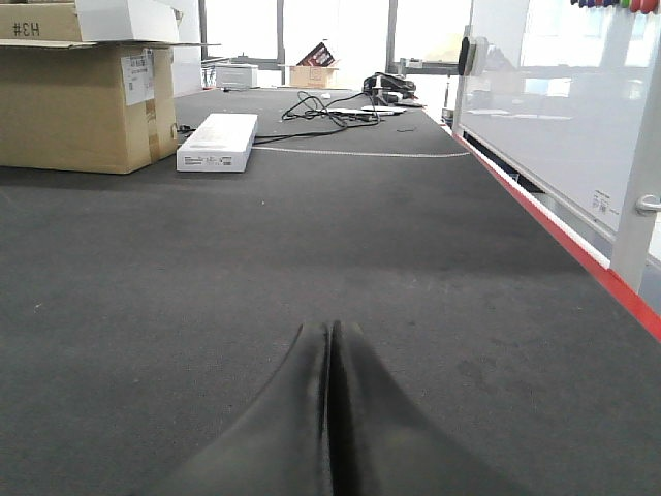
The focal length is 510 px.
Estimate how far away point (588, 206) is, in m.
0.76
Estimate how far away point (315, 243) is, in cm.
70.2
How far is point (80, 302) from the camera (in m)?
0.53
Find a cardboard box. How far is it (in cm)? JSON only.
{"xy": [81, 107], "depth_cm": 97.5}
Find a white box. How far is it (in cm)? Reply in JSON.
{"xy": [219, 147], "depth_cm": 108.2}
